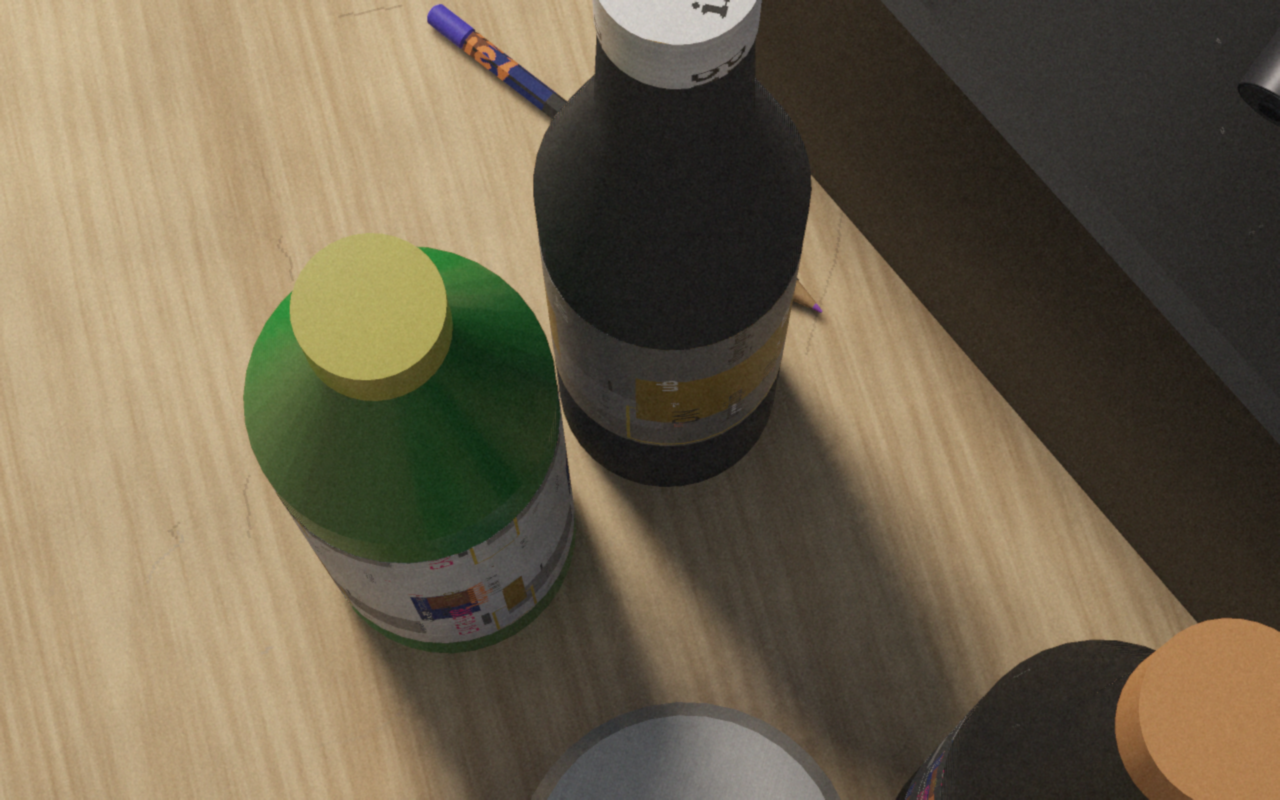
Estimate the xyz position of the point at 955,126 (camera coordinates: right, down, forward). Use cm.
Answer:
(7.4, -6.4, 49.1)

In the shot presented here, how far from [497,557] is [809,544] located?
119 millimetres

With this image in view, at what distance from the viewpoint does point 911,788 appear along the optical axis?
0.498 meters

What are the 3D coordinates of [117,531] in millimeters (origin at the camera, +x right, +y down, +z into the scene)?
(-142, 36, 568)

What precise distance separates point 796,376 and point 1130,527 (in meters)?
0.099

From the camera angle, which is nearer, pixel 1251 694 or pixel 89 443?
pixel 1251 694

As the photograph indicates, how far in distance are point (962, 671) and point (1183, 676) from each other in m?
0.235

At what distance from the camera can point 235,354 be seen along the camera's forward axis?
0.583 meters

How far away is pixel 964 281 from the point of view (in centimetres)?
54.8

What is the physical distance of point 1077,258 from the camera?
47.8 centimetres

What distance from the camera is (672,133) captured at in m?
0.389

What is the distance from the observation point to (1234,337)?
1.904 ft

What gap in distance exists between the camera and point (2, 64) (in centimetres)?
61.1

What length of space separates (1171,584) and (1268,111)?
128mm

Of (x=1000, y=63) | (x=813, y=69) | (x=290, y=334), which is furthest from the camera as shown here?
(x=1000, y=63)

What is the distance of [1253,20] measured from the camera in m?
0.610

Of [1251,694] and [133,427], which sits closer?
[1251,694]

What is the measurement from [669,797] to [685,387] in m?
0.103

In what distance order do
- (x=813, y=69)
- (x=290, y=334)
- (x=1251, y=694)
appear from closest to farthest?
(x=1251, y=694)
(x=290, y=334)
(x=813, y=69)

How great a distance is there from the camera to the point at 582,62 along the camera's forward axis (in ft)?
2.002

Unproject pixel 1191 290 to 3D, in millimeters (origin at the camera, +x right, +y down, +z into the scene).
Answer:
(154, -31, 585)

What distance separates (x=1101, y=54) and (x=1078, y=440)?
0.414ft
